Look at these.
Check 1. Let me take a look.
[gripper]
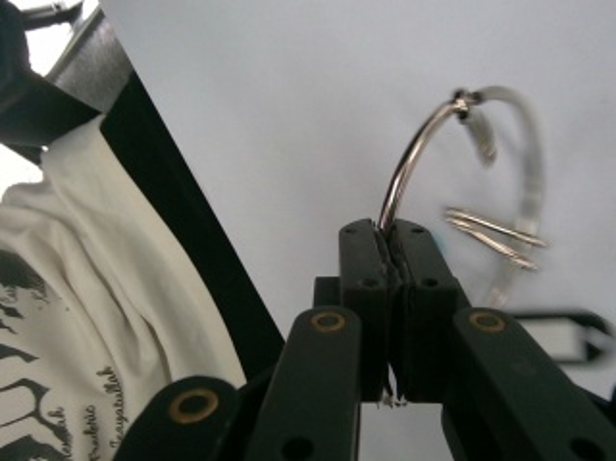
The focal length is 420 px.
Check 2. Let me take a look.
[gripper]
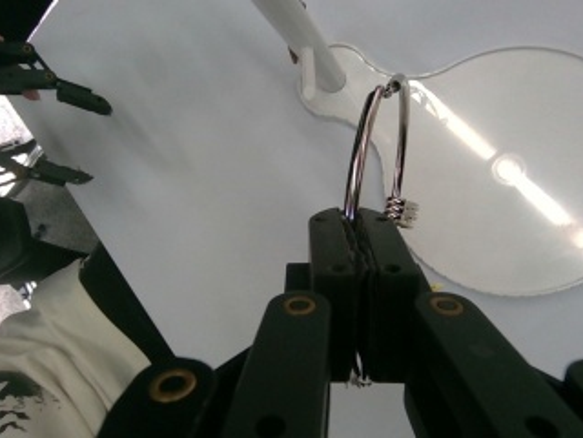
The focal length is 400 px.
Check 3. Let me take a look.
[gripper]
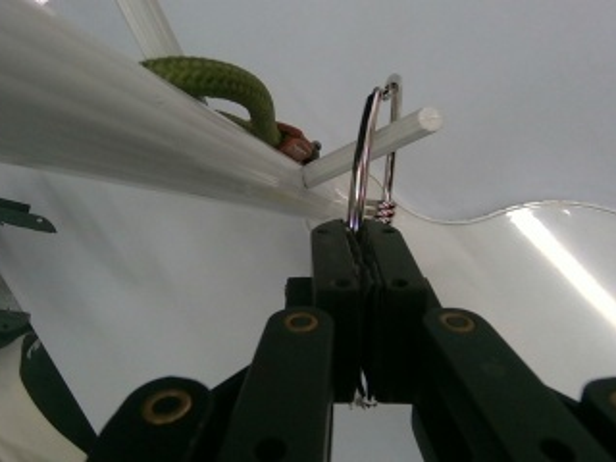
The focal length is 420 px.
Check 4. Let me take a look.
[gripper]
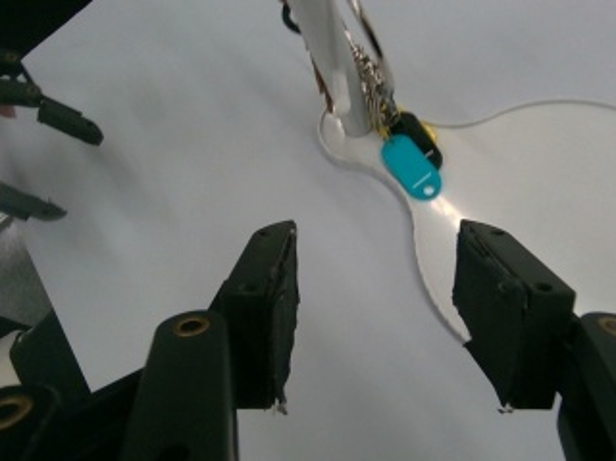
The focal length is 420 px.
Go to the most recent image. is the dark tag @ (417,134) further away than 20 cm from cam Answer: Yes.
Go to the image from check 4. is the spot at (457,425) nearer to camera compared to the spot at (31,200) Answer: Yes.
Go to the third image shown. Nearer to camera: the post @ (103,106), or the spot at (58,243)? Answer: The post @ (103,106) is the nearer one.
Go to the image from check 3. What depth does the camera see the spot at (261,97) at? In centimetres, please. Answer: That's 10.4 cm.
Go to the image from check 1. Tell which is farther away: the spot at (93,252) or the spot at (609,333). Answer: It would be the spot at (93,252).
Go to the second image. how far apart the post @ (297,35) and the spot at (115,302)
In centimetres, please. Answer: Just about 38.0 cm.
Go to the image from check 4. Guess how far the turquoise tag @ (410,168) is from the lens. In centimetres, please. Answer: That's 26.1 cm.
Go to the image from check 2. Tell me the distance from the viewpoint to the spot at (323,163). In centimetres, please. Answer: Its depth is about 32.1 cm.
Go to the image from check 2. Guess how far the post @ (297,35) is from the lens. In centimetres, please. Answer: 22.6 cm from the camera.
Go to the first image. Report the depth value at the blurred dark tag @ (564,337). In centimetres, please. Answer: The depth is 15.3 cm.
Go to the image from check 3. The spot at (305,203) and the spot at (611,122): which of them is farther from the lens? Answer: The spot at (611,122) lies farther out.
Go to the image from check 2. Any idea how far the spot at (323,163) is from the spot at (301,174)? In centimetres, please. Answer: 2.1 cm
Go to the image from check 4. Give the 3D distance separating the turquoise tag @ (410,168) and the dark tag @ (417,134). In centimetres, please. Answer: I get 2.3 cm.
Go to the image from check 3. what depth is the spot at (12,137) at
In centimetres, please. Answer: Somewhere near 5.1 cm.
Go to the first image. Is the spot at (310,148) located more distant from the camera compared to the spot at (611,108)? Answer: Yes.
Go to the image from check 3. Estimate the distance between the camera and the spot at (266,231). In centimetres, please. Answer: 29.4 cm from the camera.
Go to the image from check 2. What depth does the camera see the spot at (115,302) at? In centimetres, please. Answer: The spot at (115,302) sits about 47.2 cm away.
